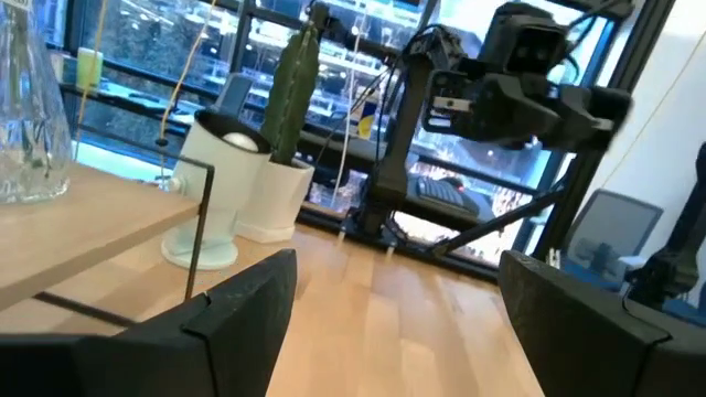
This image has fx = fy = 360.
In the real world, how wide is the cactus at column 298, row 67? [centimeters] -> roughly 6.4 centimetres
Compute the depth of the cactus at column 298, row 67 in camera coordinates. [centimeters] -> That's 58.6 centimetres.
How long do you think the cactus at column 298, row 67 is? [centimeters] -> Roughly 23.4 centimetres.
